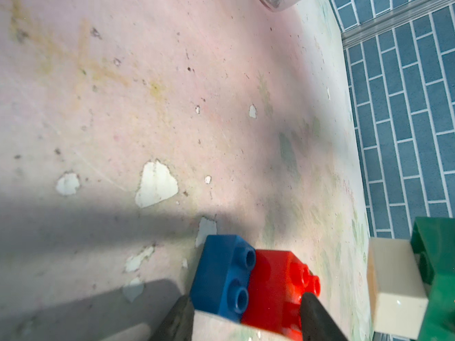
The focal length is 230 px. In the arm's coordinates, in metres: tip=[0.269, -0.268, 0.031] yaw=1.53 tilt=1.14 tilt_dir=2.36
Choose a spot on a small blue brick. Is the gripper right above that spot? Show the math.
Small blue brick: pixel (223, 276)
Spot straight below the gripper: (245, 296)
Gap right in the picture ≈ -0.007 m
Gap up in the picture ≈ 0.008 m
Picture right, in the arm's axes = (cos(yaw), sin(yaw)) = (cos(1.53), sin(1.53)) = (0.041, 0.999)
Picture up, in the arm's axes = (-sin(yaw), cos(yaw)) = (-0.999, 0.041)
Move = gap right × picture right + gap up × picture up = -0.007 × (0.041, 0.999) + 0.008 × (-0.999, 0.041) = (-0.008, -0.007) m
New position = tip + move = (0.269, -0.268) + (-0.008, -0.007) = (0.261, -0.275) m
Length of the move = √((-0.008)² + (-0.007)²) = 0.011 m
Lined up (within 0.02 m)? 0.011 < 0.02, so yes
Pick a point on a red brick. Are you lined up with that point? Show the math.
Red brick: pixel (275, 290)
Spot straight below the gripper: (245, 296)
Gap right in the picture ≈ 0.008 m
Gap up in the picture ≈ 0.002 m
Picture right, in the arm's axes = (cos(yaw), sin(yaw)) = (cos(1.53), sin(1.53)) = (0.041, 0.999)
Picture up, in the arm's axes = (-sin(yaw), cos(yaw)) = (-0.999, 0.041)
Move = gap right × picture right + gap up × picture up = 0.008 × (0.041, 0.999) + 0.002 × (-0.999, 0.041) = (-0.002, 0.008) m
New position = tip + move = (0.269, -0.268) + (-0.002, 0.008) = (0.267, -0.260) m
Length of the move = √((-0.002)² + 0.008²) = 0.008 m
Lined up (within 0.02 m)? 0.008 < 0.02, so yes
